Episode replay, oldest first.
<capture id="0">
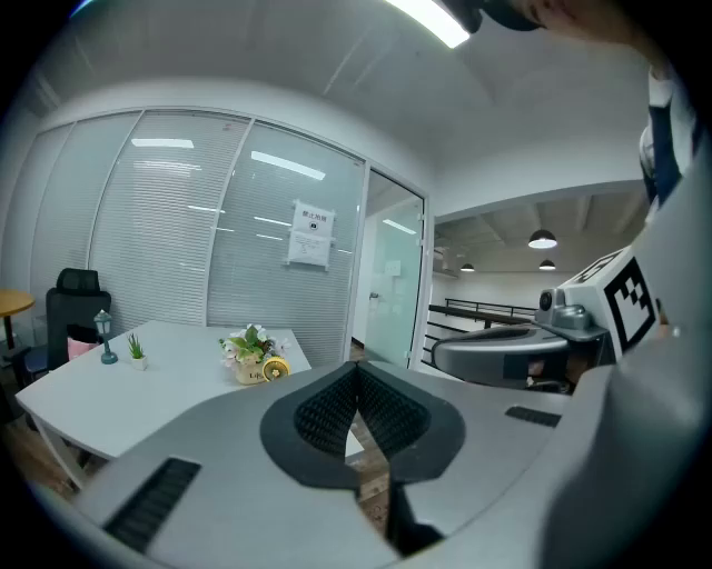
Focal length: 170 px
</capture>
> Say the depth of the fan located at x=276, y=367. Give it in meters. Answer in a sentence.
The distance from the camera to the fan located at x=276, y=367 comes out to 0.41 m.
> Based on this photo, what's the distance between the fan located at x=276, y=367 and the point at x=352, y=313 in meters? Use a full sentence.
A string stretched from the fan located at x=276, y=367 to the point at x=352, y=313 would measure 1.03 m.
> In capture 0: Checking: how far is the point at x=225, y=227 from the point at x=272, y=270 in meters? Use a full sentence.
Measured point to point, the point at x=225, y=227 and the point at x=272, y=270 are 0.44 m apart.
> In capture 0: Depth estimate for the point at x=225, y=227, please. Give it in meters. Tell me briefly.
The point at x=225, y=227 is at a depth of 0.92 m.
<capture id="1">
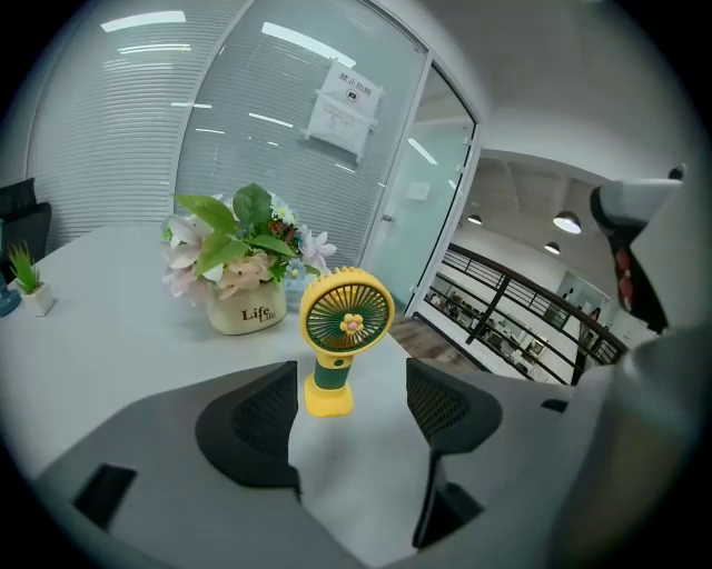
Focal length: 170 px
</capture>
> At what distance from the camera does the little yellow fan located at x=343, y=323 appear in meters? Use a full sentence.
The little yellow fan located at x=343, y=323 is at a depth of 0.12 m.
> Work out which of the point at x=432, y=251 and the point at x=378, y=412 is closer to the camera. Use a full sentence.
Of the point at x=432, y=251 and the point at x=378, y=412, the camera is closer to the point at x=378, y=412.
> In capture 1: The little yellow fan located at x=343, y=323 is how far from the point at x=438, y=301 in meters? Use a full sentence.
The distance separating the point at x=438, y=301 and the little yellow fan located at x=343, y=323 is roughly 2.52 m.
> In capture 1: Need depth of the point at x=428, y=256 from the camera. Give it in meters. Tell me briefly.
The point at x=428, y=256 sits 1.76 m from the camera.
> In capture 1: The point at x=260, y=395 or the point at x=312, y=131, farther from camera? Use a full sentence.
Comparing the point at x=260, y=395 with the point at x=312, y=131, the object at greater depth is the point at x=312, y=131.
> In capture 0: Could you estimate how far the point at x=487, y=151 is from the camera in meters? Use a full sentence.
The point at x=487, y=151 has a depth from the camera of 1.40 m.
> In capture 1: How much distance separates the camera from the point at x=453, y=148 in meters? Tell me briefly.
The point at x=453, y=148 is at a depth of 1.39 m.
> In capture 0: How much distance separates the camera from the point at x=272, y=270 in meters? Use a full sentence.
The point at x=272, y=270 appears at a camera distance of 1.10 m.
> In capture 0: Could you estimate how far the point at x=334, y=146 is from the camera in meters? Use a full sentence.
The distance between the lens and the point at x=334, y=146 is 1.27 m.
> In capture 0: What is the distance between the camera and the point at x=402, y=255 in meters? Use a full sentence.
The point at x=402, y=255 lies at roughly 2.24 m from the camera.
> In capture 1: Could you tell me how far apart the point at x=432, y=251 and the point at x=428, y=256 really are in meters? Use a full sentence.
In the real scene, the point at x=432, y=251 and the point at x=428, y=256 are separated by 0.06 m, point to point.
